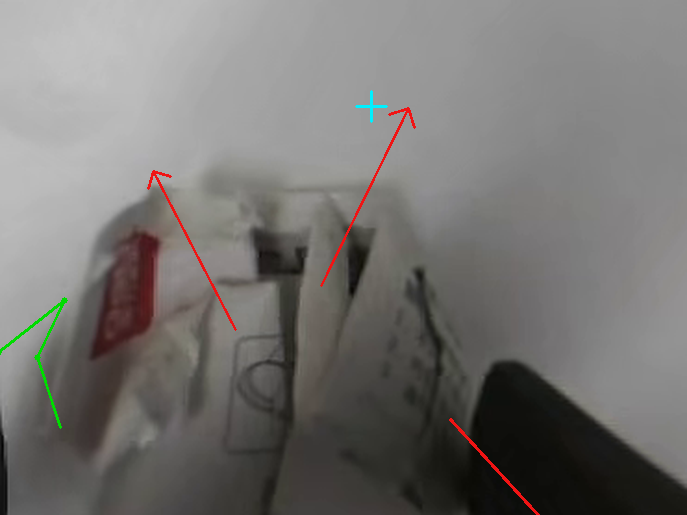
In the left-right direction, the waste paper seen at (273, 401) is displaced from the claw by 0.4 centimetres right.
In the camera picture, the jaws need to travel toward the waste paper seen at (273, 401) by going up.
